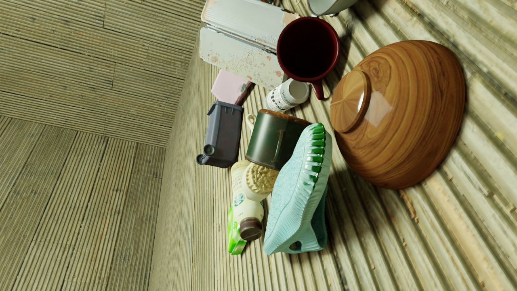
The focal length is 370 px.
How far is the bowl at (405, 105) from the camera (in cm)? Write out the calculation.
Edges: (400, 41), (399, 189)
Real size across the line of sight ~ 14.3 cm
Apparent size = sqrt((400 - 399)**2 + (189 - 41)**2) = 148 px
Distance = focal length * real size / apparent size = 370 * 14.3 / 148 = 35.8 cm
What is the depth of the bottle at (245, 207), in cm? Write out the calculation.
Edges: (241, 160), (250, 241)
Real size across the line of sight ~ 15.3 cm
Apparent size = sqrt((250 - 241)**2 + (241 - 160)**2) = 81 px
Distance = focal length * real size / apparent size = 370 * 15.3 / 81 = 69.9 cm
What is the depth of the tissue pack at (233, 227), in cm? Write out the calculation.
Edges: (231, 205), (233, 254)
Real size across the line of sight ~ 10.0 cm
Apparent size = sqrt((233 - 231)**2 + (254 - 205)**2) = 49 px
Distance = focal length * real size / apparent size = 370 * 10.0 / 49 = 75.5 cm
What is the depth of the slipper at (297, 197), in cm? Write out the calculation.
Edges: (306, 126), (299, 253)
Real size across the line of sight ~ 15.8 cm
Apparent size = sqrt((306 - 299)**2 + (253 - 126)**2) = 127 px
Distance = focal length * real size / apparent size = 370 * 15.8 / 127 = 46.0 cm
